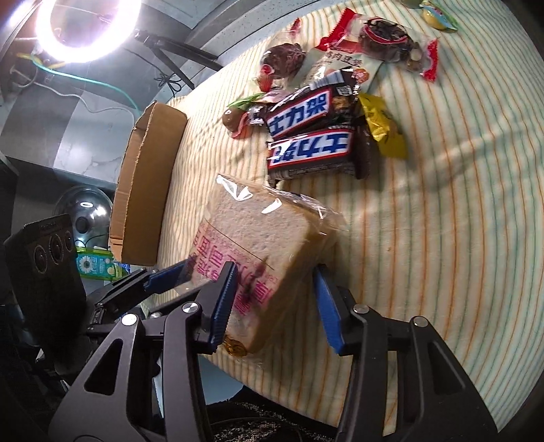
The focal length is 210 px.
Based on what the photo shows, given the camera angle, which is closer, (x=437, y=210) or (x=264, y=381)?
(x=437, y=210)

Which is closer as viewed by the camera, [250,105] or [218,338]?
[218,338]

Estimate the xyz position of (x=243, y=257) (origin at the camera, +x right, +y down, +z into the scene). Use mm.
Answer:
(-17, 25, 121)

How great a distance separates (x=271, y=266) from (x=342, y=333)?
5.5cm

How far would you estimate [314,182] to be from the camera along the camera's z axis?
14.2cm

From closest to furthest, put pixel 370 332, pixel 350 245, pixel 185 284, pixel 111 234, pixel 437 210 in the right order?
1. pixel 370 332
2. pixel 437 210
3. pixel 350 245
4. pixel 185 284
5. pixel 111 234

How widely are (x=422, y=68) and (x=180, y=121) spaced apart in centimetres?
32.3

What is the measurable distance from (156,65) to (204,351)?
63.8 centimetres

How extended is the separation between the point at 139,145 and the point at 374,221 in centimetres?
45.5

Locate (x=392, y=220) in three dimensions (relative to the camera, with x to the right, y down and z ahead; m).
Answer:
(0.068, 0.003, 0.106)

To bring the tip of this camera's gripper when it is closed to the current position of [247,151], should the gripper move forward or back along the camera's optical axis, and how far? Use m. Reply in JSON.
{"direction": "forward", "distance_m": 0.060}

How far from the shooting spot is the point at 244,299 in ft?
0.386

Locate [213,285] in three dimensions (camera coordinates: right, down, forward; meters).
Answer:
(-0.029, 0.034, 0.095)

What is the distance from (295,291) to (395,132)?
0.359 feet

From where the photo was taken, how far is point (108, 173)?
527 mm

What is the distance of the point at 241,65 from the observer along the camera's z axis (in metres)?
0.237

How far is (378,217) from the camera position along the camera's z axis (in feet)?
0.366

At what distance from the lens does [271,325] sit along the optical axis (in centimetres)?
11.5

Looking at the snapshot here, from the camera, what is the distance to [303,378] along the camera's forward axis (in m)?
0.120

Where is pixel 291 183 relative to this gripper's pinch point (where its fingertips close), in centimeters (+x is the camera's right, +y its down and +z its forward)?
(1.3, -6.0, 2.4)

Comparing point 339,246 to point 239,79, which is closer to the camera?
point 339,246

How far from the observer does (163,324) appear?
6.9 cm

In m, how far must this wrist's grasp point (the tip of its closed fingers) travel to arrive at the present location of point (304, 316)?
0.038

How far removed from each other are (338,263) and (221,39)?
491 millimetres

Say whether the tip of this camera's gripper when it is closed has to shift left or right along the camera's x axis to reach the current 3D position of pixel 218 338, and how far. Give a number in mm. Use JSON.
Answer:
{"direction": "left", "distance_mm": 22}

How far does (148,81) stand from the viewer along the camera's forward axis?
456 millimetres

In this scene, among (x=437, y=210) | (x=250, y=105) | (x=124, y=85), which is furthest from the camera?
(x=124, y=85)
